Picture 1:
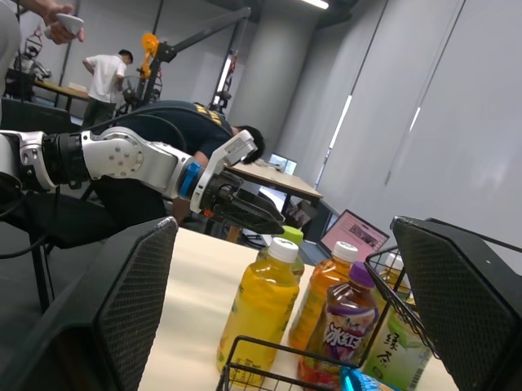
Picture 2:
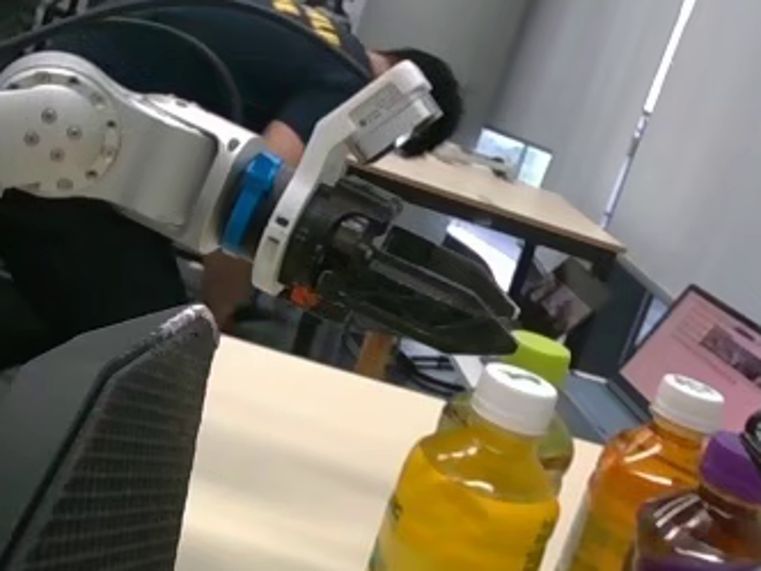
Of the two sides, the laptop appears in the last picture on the right.
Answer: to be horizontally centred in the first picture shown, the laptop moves left.
